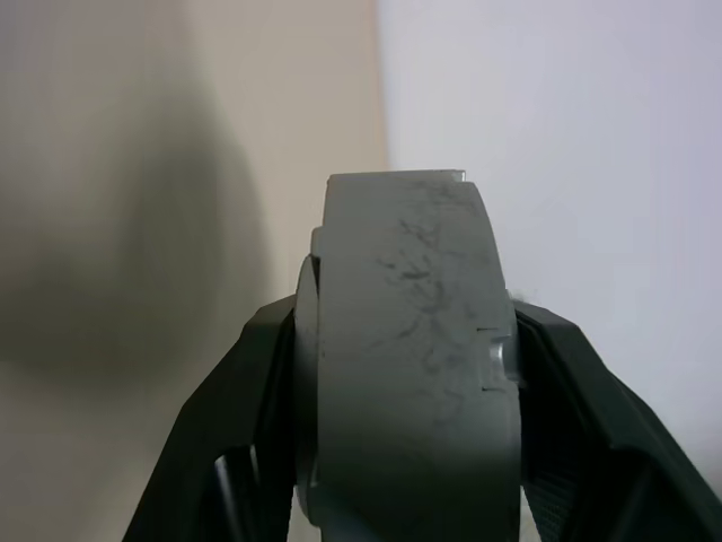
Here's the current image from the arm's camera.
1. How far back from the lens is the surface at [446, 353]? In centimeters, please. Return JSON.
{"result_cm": 6.7}
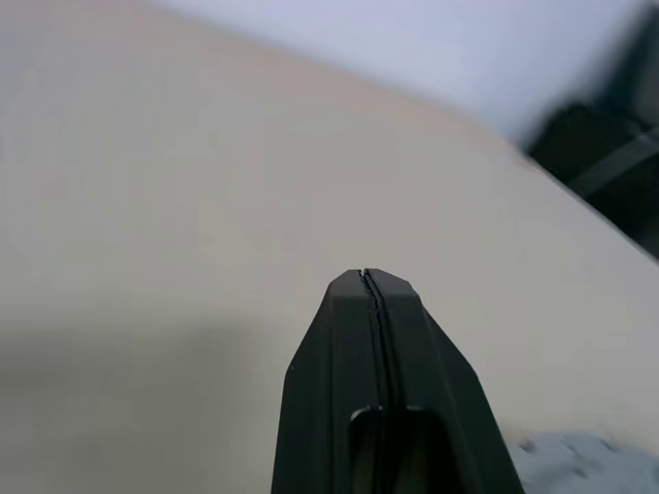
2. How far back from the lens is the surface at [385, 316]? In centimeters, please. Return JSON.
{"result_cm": 7.0}
